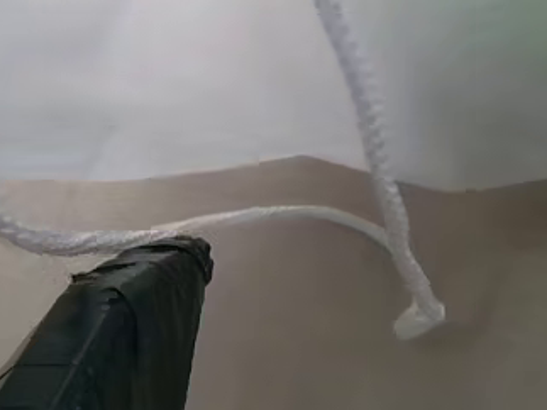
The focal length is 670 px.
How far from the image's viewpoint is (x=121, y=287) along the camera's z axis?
0.077 meters

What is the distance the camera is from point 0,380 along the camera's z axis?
0.233 feet

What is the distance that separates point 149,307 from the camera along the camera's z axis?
7.9cm

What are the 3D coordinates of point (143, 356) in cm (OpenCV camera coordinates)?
(-1.4, 1.7, 7.6)

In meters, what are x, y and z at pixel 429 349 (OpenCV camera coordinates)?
(0.026, 0.024, 0.109)

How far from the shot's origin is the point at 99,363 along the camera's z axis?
67 millimetres

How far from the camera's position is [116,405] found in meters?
0.069

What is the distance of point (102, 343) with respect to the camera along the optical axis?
0.069 metres

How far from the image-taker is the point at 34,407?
0.201ft

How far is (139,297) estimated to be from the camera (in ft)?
0.253

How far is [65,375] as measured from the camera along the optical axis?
6.4 cm
